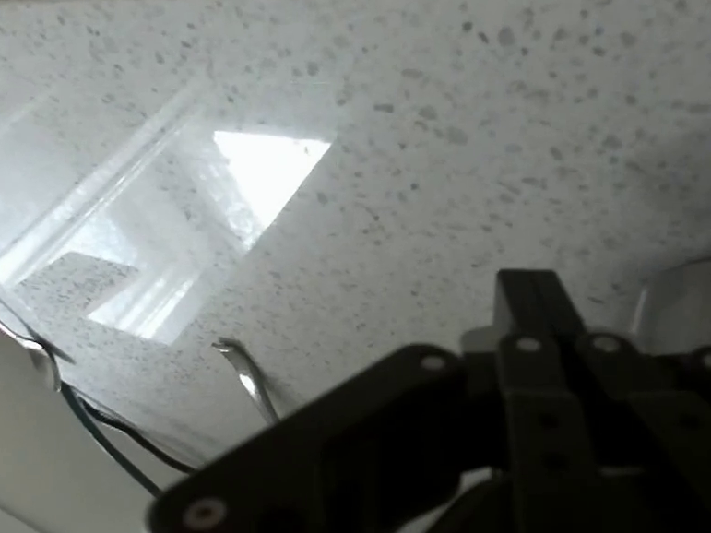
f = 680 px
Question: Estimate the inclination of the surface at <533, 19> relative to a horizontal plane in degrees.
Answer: 0 degrees

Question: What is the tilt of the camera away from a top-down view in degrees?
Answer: 61 degrees

